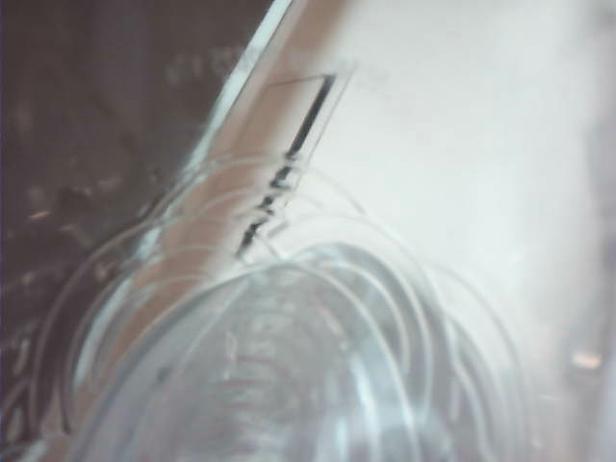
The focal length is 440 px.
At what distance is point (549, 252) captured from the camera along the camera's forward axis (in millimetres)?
174

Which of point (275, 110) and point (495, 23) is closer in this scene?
point (495, 23)

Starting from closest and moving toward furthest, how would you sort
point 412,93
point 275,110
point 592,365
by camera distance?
point 592,365, point 412,93, point 275,110

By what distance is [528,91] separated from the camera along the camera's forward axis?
0.217 metres

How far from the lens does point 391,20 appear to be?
1.081 ft

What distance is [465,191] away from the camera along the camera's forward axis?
0.701 ft

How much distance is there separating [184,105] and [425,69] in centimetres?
23.0

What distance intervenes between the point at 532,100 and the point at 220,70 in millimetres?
303

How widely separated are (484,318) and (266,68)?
1.129ft

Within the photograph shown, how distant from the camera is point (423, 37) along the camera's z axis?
11.55 inches

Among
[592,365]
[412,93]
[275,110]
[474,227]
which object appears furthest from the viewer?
[275,110]

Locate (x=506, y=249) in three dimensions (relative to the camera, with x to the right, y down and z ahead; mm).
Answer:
(81, 7, 186)

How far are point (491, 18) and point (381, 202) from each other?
12.8 centimetres

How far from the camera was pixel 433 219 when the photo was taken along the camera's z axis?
0.218 m

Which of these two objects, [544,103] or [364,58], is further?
[364,58]

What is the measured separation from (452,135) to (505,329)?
0.111 meters

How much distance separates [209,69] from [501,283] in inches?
13.49

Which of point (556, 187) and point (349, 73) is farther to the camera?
point (349, 73)

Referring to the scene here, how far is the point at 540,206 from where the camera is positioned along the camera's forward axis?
18.5 cm

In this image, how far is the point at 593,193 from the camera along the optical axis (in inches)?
6.83

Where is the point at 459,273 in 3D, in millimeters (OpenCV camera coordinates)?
(64, 19, 195)

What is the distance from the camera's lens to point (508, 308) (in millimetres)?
174

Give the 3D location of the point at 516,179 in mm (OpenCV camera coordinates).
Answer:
(91, -24, 199)
